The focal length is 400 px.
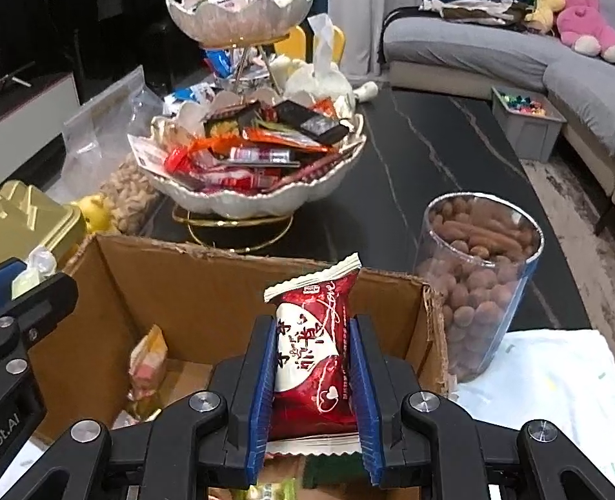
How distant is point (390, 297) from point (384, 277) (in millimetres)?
15

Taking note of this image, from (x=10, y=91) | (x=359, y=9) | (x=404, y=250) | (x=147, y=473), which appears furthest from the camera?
(x=359, y=9)

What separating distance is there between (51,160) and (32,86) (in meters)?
0.340

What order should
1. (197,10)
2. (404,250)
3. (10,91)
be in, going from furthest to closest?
(10,91), (404,250), (197,10)

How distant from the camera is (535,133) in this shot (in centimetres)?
134.8

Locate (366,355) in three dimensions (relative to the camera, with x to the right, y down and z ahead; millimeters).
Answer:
(15, 26, 97)

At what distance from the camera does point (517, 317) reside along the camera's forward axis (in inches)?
15.12

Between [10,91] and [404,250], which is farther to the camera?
[10,91]

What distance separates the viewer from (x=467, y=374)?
0.320 m

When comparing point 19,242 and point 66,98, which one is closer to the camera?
point 19,242

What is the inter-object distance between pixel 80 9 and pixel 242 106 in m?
1.306

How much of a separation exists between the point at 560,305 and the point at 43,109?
1652 millimetres

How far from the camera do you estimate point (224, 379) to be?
89 millimetres

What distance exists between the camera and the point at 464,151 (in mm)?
663

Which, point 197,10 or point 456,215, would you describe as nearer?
point 456,215

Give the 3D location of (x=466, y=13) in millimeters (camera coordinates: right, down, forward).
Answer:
(763, -1116, 1550)

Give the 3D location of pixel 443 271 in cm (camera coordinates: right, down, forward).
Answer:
(9.7, 1.6, 27.2)

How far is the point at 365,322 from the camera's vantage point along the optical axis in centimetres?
11.1

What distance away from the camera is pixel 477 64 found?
4.833 ft

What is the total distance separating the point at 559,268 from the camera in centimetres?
43.6

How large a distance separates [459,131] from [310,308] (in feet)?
2.385

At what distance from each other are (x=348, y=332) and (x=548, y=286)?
409mm

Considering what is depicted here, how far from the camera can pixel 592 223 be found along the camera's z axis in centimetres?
111.7
